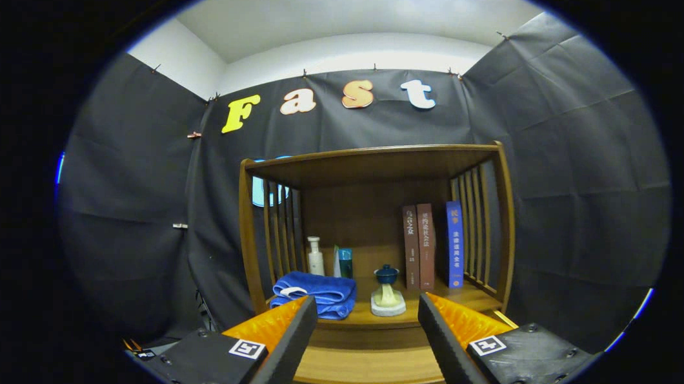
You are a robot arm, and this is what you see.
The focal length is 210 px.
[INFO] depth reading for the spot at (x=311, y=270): 59.6 cm
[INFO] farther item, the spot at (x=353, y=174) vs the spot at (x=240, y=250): the spot at (x=240, y=250)
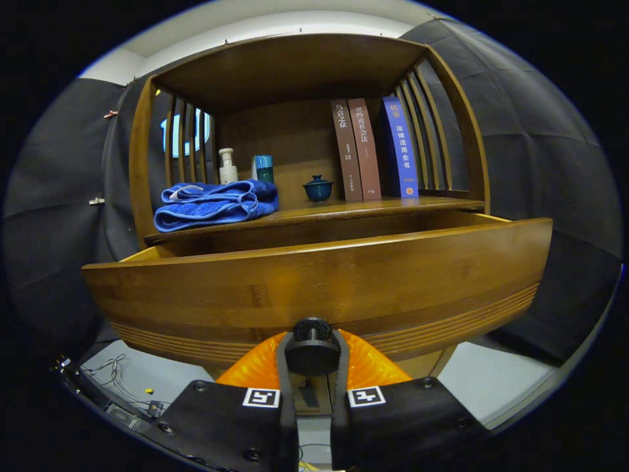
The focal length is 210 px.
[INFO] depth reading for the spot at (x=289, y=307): 14.7 cm
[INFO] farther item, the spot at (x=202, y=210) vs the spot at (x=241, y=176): the spot at (x=241, y=176)
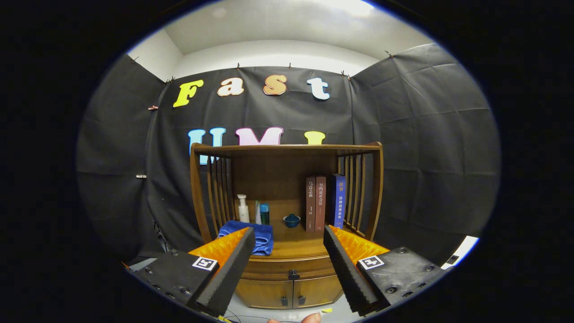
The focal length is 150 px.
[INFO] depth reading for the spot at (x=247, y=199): 68.9 cm
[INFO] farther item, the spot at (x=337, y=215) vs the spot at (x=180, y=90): the spot at (x=180, y=90)
